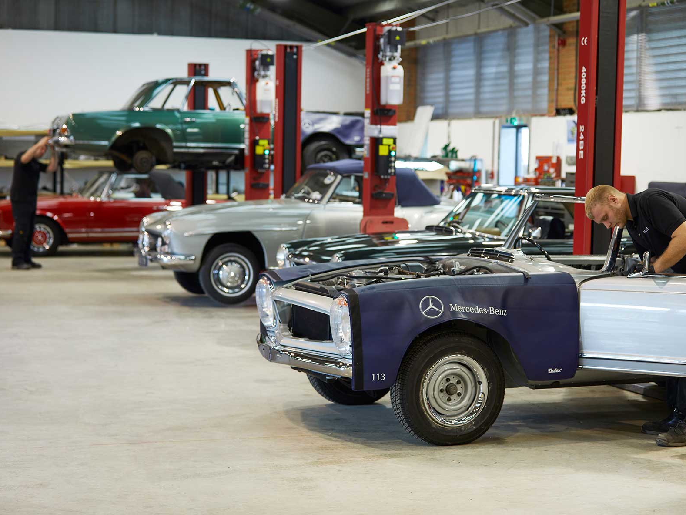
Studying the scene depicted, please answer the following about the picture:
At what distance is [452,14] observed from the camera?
20154 millimetres

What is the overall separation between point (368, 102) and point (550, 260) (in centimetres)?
528

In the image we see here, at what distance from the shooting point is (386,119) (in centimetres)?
1105

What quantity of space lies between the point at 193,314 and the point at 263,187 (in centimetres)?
416

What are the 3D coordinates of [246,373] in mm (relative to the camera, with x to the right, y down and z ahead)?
(-765, 920, 7352)

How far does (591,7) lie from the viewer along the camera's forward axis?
7.64 meters

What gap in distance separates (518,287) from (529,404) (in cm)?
153

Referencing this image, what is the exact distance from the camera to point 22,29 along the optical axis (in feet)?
70.0

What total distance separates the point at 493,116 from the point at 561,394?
44.5 ft

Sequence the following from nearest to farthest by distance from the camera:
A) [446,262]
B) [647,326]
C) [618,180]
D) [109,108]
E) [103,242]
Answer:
[647,326] → [446,262] → [618,180] → [103,242] → [109,108]

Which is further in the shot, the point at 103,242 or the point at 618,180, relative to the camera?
the point at 103,242

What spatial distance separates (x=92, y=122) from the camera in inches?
533

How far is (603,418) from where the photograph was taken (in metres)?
6.06

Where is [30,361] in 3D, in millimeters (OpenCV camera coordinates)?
(-2603, 865, 7750)

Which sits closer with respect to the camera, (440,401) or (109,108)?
(440,401)

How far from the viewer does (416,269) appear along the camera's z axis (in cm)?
640

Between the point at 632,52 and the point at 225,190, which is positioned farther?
the point at 225,190

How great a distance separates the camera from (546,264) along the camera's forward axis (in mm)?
5600

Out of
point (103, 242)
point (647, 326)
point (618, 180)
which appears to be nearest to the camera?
point (647, 326)

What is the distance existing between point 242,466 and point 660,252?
8.81ft

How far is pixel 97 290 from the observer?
1230 centimetres

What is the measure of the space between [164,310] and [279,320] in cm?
517

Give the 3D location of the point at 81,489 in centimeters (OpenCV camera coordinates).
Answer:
(-127, 112, 451)
